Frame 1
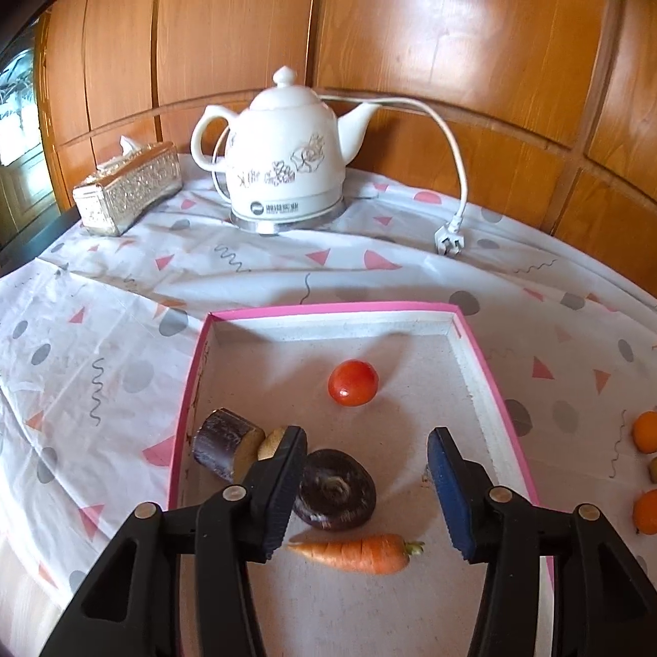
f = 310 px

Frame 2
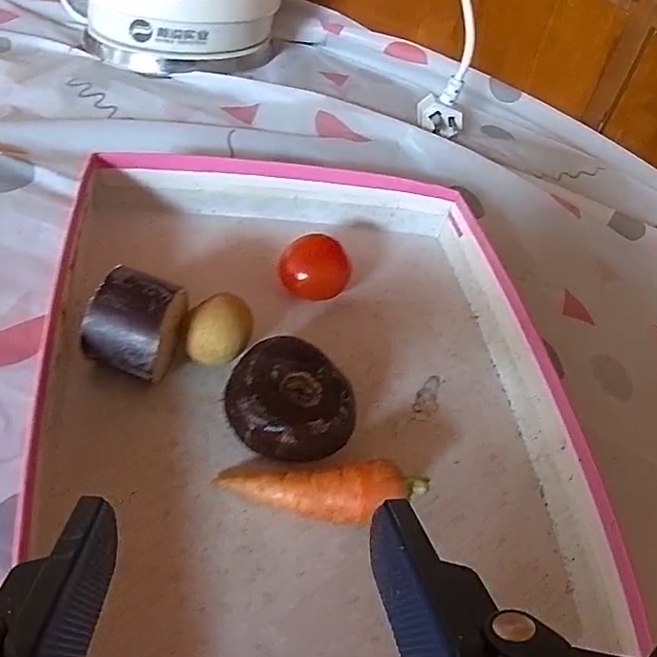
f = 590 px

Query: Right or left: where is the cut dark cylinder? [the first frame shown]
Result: left
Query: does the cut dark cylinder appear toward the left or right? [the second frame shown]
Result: left
